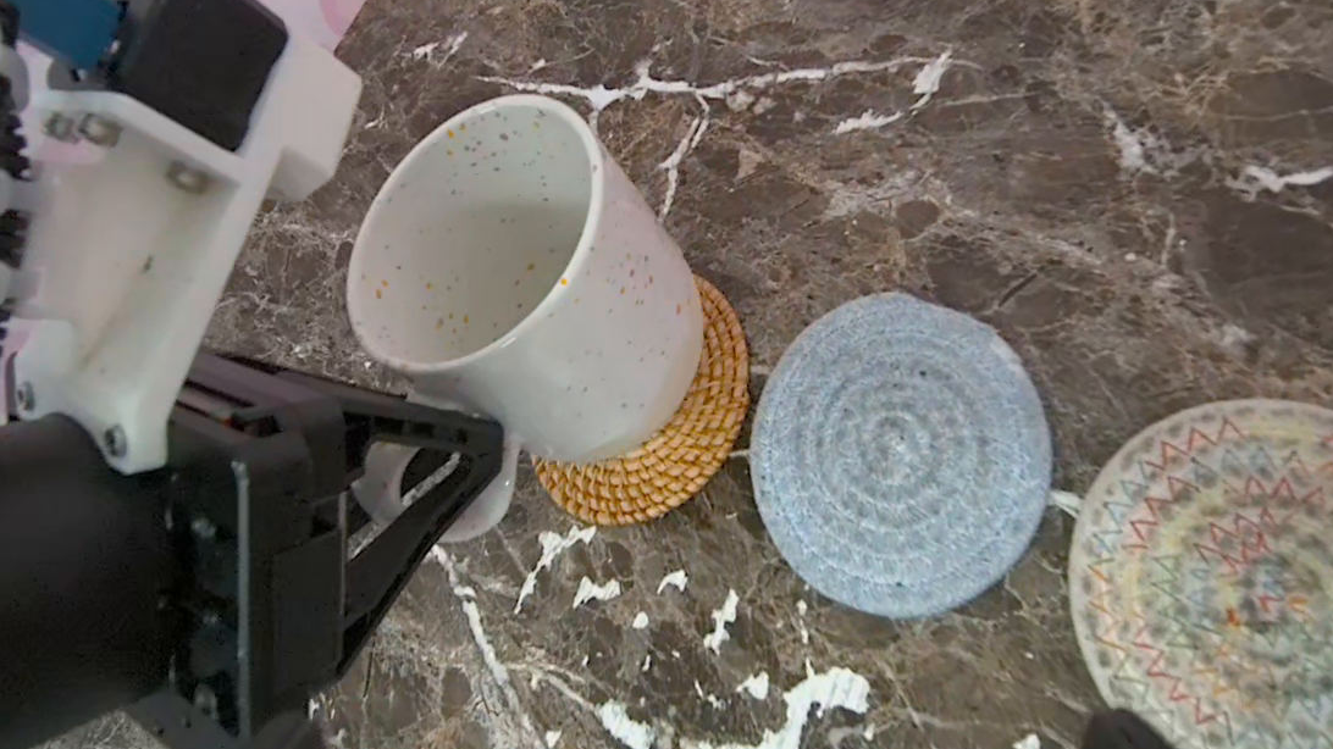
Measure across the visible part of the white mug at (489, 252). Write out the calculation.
True size: about 11.4 cm
Endpoints: (427, 136), (601, 460)
Apparent size = sqrt((601 - 427)^2 + (460 - 136)^2) = 368 px
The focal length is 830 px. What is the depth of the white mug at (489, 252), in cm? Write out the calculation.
Depth = focal length * true size / apparent size = 830 * 11.4 / 368 = 25.7 cm
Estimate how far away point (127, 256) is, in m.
0.165
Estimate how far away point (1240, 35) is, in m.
0.301
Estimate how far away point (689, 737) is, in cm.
28.6
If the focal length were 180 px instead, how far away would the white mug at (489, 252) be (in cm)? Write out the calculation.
Depth = focal length * true size / apparent size = 180 * 11.4 / 368 = 5.6 cm
